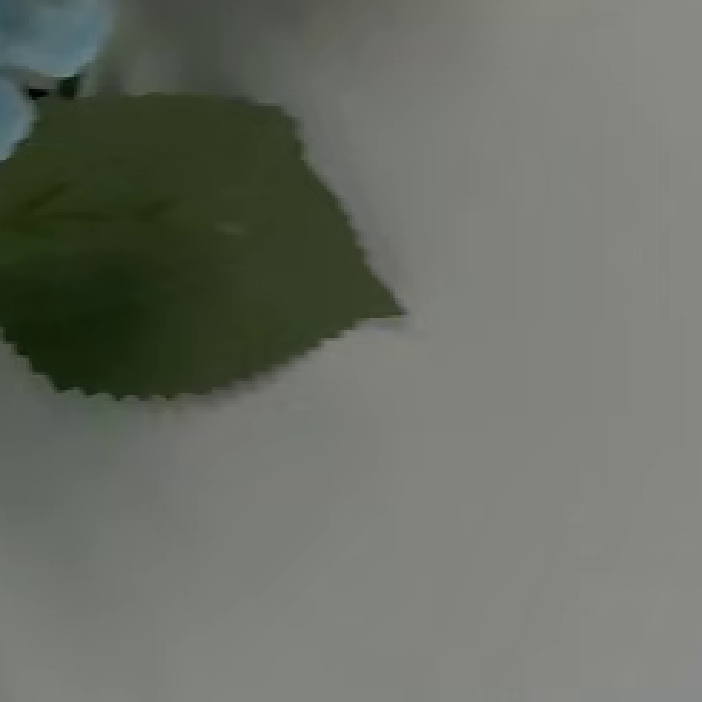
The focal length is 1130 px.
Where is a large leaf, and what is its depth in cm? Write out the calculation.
Position in the image: (118, 247)
Edge pixels: (46, 109), (174, 397)
Size in the image = √((174 - 46)² + (397 - 109)²) = 315 px
Actual size ≈ 6.7 cm
Depth = focal length × actual size / size in the image = 1130 × 6.7 / 315 = 24.0 cm
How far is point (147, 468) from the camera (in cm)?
25.2
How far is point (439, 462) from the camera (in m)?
0.232
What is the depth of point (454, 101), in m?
0.225
